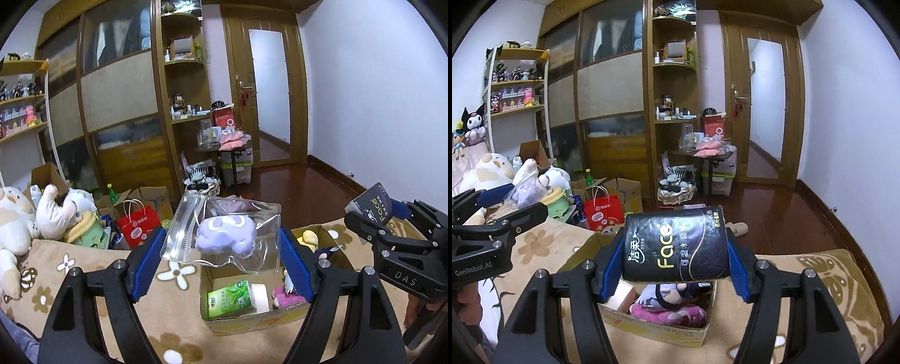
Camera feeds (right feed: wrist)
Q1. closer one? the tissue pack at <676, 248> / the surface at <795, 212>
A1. The tissue pack at <676, 248>

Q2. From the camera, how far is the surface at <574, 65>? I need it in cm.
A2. Approximately 106.6 centimeters

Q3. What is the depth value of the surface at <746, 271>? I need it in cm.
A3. Approximately 7.0 centimeters

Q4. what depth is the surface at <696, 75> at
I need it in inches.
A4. Approximately 47.3 inches

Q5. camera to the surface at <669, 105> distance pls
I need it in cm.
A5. Approximately 130.0 centimeters

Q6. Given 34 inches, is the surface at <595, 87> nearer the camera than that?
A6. No

